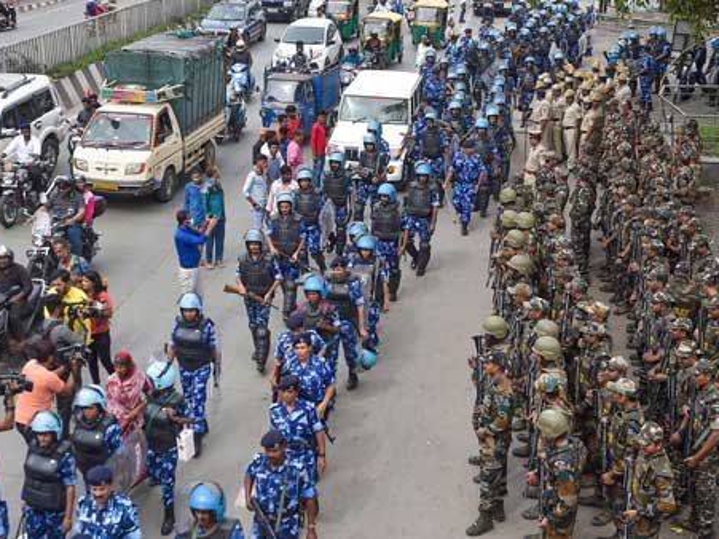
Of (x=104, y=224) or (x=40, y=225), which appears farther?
(x=104, y=224)

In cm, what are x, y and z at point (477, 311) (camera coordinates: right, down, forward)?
(153, 55, 1390)

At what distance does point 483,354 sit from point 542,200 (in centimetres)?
527

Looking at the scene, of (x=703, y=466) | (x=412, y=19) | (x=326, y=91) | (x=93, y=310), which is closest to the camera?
(x=703, y=466)

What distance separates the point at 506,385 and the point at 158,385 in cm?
282

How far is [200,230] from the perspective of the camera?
46.0ft

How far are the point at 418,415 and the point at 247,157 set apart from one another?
10.8m

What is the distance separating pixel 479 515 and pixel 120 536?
3.45 m

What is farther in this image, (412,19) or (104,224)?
(412,19)

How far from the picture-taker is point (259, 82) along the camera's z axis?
28.1 m

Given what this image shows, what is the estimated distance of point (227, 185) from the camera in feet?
62.4

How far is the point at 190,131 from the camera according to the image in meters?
18.4

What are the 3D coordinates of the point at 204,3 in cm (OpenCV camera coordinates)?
(-544, -934, 3737)

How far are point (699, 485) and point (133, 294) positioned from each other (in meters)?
7.92

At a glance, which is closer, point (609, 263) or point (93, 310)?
point (93, 310)

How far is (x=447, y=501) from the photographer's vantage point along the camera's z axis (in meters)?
9.54

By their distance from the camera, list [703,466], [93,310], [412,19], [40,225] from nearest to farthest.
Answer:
[703,466]
[93,310]
[40,225]
[412,19]

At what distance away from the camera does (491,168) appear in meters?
17.1

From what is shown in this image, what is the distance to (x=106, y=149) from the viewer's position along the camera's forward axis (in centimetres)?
1667

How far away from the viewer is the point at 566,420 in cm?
794

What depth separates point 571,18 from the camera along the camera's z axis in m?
30.2

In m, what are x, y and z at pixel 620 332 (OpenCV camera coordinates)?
(3.21, 0.77, 13.19)

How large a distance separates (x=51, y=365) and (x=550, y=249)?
230 inches
